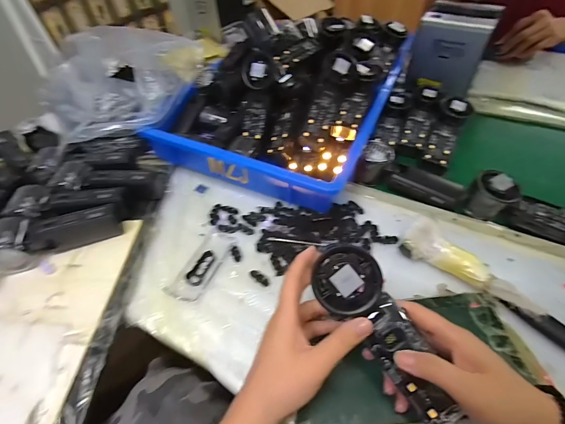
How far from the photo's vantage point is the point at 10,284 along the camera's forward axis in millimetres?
399

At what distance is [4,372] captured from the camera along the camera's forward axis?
0.32 m

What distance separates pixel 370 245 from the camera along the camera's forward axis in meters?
0.42

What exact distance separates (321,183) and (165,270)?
24.1cm

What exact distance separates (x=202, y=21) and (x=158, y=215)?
78.0 centimetres

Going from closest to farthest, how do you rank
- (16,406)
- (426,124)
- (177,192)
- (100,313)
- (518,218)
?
(16,406) < (100,313) < (518,218) < (177,192) < (426,124)

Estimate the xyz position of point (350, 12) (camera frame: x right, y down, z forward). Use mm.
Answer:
(440, -1303, 1993)

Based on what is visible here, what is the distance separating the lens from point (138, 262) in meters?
0.41

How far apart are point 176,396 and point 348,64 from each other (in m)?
0.51

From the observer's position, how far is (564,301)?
36.2cm

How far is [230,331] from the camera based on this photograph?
0.35 metres

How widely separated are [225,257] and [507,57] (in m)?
0.81

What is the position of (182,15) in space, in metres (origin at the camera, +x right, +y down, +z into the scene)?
(-0.314, -0.613, 0.933)

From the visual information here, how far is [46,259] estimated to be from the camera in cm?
41.8

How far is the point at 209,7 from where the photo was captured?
0.92m

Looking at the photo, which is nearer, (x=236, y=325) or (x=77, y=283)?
(x=236, y=325)

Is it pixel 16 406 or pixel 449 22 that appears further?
pixel 449 22

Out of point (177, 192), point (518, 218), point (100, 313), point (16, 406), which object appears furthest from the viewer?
point (177, 192)

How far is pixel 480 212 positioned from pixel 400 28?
1.360ft

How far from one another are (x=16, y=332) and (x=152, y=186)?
0.24 m

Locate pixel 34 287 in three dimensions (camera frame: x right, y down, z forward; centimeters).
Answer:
(-32.3, 9.7, 39.1)

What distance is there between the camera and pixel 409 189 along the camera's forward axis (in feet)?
1.58

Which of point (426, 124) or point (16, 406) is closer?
point (16, 406)
